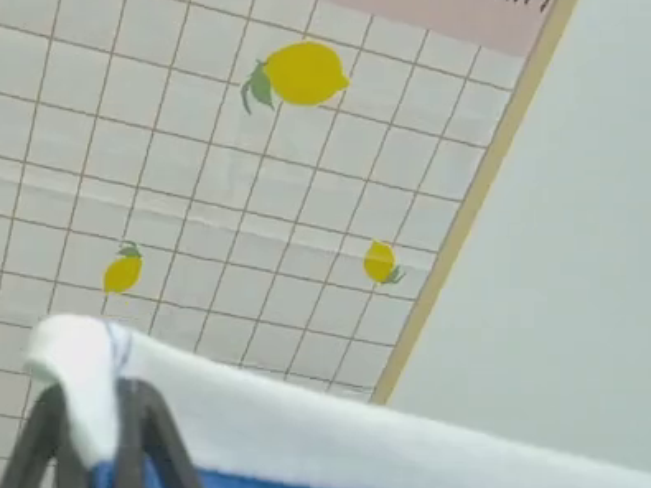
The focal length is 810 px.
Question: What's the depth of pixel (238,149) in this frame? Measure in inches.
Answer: I'd estimate 27.6 in.

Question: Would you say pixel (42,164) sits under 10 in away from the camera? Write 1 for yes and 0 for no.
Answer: 0

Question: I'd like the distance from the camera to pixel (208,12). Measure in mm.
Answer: Roughly 652 mm from the viewpoint.

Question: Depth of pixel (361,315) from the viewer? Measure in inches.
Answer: Roughly 31.7 in.

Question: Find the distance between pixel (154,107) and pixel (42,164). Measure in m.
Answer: approx 0.102 m

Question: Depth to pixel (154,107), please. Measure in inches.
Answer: I'd say 26.0 in.

